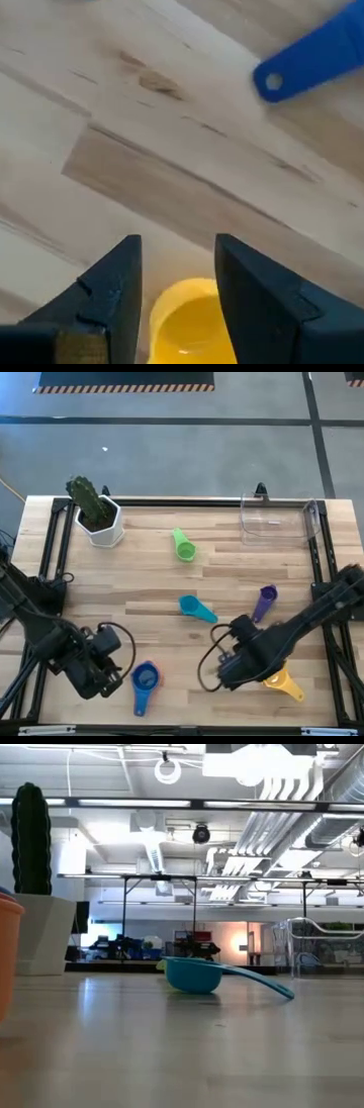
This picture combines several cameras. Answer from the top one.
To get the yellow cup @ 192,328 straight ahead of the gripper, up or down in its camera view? down
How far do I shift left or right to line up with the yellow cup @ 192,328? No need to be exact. right by 2 cm
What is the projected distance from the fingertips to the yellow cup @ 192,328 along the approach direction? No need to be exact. around 12 cm
